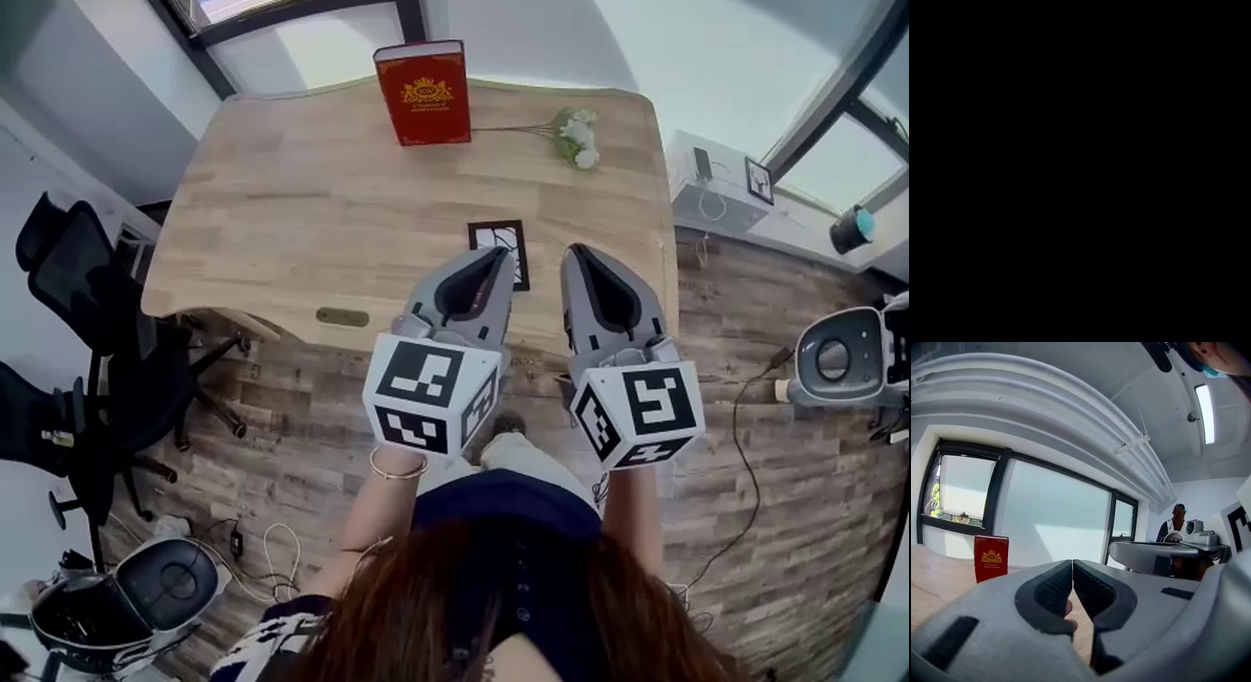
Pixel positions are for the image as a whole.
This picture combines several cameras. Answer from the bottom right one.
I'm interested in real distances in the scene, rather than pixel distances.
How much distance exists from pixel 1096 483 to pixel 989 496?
137.5 cm

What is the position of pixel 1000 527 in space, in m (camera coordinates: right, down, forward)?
(-0.847, 0.170, 0.855)

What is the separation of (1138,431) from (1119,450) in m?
0.30

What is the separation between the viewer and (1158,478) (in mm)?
1455

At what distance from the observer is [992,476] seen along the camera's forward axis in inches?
28.75

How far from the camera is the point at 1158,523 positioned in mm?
2457

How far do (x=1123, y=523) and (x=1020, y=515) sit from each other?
5.881 feet

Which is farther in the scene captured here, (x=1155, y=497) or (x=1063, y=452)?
(x=1155, y=497)

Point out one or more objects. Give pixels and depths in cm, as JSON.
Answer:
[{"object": "red book", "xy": [991, 558], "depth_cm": 34.6}]

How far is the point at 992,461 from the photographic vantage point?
2.500 feet

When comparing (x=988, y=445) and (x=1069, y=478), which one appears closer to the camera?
(x=988, y=445)

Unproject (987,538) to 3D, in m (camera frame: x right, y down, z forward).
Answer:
(-0.430, 0.125, 0.339)

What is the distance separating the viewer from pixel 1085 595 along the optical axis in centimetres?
8.1

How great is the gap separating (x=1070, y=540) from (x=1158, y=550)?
131.8 centimetres

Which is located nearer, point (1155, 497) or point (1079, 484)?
point (1079, 484)

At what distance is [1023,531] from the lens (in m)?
1.00

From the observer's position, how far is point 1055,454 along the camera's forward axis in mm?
908

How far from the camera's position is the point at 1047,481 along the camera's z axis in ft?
3.73
